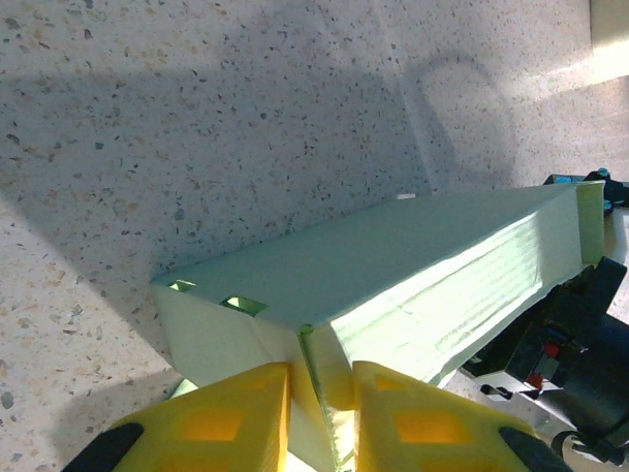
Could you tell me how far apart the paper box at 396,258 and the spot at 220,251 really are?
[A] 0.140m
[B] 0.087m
B
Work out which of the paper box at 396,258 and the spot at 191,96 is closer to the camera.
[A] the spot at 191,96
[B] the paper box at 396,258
B
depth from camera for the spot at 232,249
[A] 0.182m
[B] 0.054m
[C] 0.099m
A
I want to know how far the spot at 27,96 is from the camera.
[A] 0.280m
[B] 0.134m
B
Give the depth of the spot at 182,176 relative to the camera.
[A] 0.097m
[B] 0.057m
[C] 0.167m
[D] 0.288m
C
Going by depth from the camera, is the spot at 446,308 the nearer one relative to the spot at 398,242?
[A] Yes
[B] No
A
